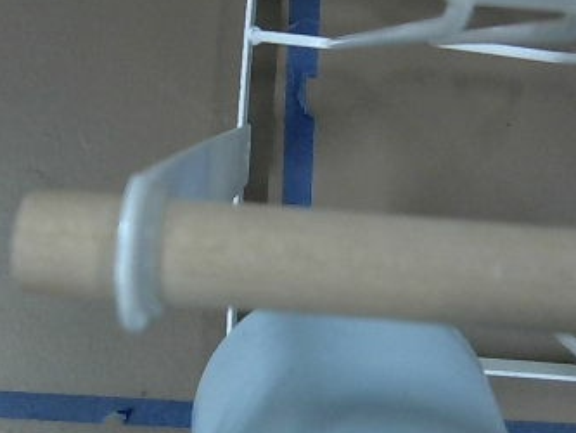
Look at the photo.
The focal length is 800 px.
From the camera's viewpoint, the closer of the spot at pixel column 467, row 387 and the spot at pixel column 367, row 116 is the spot at pixel column 467, row 387.
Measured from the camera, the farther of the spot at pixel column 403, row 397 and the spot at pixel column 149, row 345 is the spot at pixel column 149, row 345.
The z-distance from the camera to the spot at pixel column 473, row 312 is 96 mm.
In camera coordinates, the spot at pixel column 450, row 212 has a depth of 264 mm.
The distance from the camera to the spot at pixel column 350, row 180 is 264 mm.
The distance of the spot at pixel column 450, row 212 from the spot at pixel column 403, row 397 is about 130 mm.
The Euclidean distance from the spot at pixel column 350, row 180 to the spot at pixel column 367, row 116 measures 22 mm.
